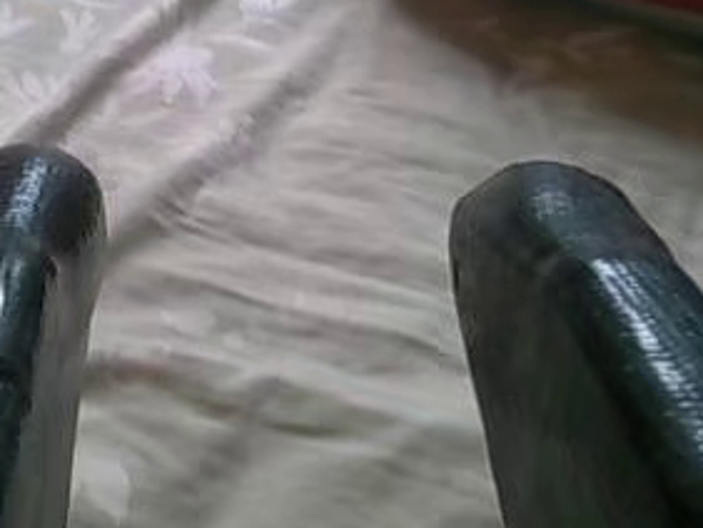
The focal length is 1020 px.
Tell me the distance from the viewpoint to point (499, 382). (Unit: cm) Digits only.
9.8
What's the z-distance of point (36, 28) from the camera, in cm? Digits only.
60.8
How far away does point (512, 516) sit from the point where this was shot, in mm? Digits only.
96
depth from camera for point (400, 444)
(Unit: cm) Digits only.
46.6
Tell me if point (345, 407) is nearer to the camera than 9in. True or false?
false
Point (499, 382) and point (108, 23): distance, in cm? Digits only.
58.3
